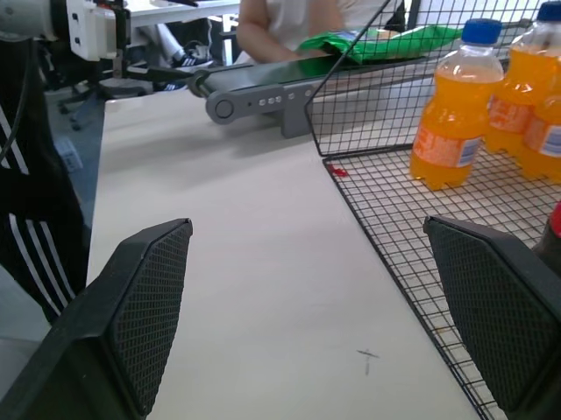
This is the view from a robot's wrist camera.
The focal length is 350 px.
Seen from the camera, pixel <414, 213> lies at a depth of 34.9cm.
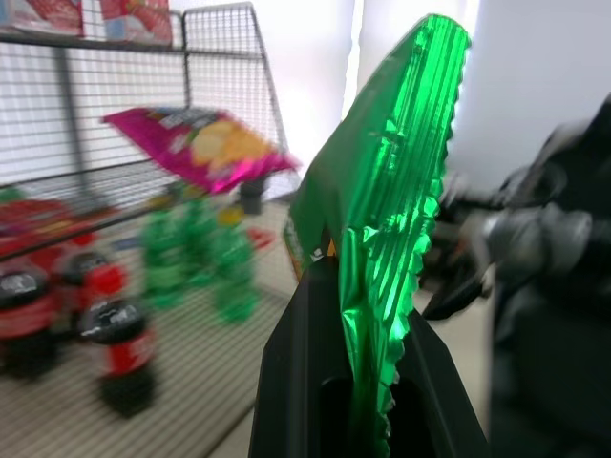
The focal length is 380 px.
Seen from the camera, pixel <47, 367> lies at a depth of 41.1cm.
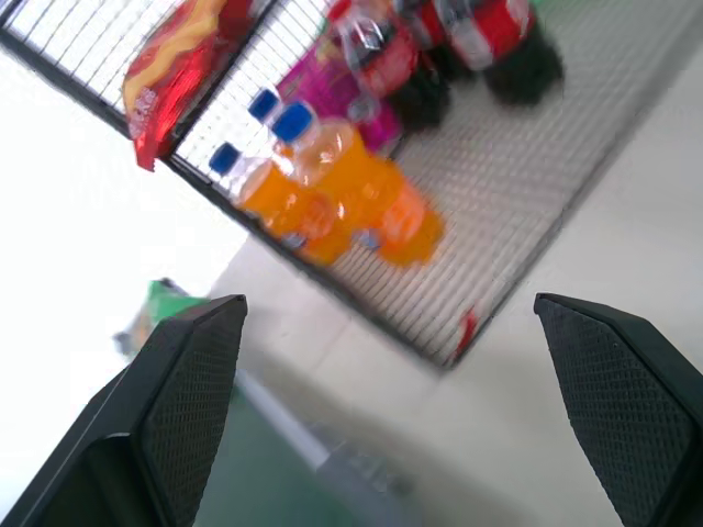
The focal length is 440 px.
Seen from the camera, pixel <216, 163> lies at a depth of 36.1cm.
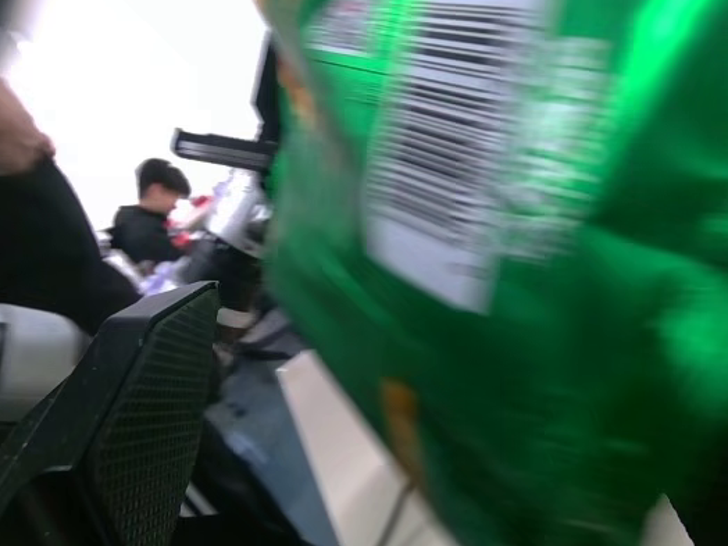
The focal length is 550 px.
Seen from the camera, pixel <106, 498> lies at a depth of 5.9cm.
